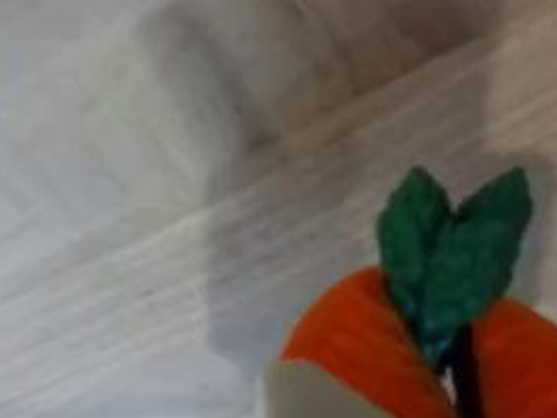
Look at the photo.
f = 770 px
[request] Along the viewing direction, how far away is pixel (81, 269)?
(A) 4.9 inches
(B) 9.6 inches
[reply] B
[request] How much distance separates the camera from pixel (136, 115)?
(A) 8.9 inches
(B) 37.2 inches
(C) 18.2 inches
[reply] A
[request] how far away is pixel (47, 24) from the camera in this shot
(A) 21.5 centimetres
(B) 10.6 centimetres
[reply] A
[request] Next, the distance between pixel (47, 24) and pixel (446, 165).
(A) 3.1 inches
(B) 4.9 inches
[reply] B
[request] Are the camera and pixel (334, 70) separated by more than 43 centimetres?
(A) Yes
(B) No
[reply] B
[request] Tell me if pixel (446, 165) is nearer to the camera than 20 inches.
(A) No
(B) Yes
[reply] B
